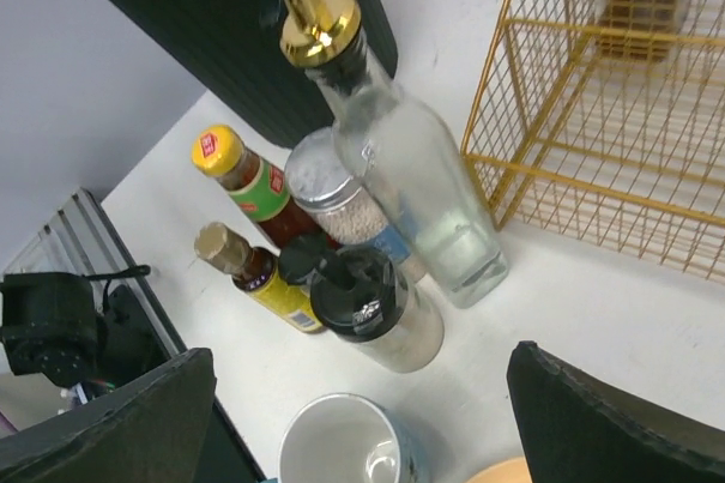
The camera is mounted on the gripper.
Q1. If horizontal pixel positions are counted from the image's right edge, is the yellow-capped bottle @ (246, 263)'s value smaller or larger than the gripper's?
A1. Larger

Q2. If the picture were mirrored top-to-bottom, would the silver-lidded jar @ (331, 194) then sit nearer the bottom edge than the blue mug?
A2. Yes

